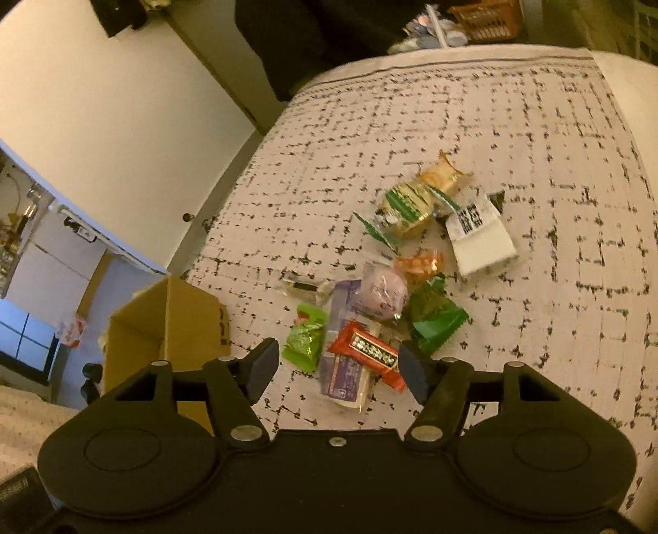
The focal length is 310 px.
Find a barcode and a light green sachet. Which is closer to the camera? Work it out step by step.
Barcode: pixel (470, 218), depth ≈ 24.3 cm
Light green sachet: pixel (304, 339), depth ≈ 28.1 cm
Comparison: 24.3 < 28.1
Answer: barcode
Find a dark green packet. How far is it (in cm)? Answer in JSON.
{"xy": [436, 320], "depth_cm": 21.0}
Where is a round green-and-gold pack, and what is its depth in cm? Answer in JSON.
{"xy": [409, 205], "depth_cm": 26.8}
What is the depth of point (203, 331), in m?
0.31
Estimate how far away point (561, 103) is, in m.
0.27
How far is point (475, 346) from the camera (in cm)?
21.3
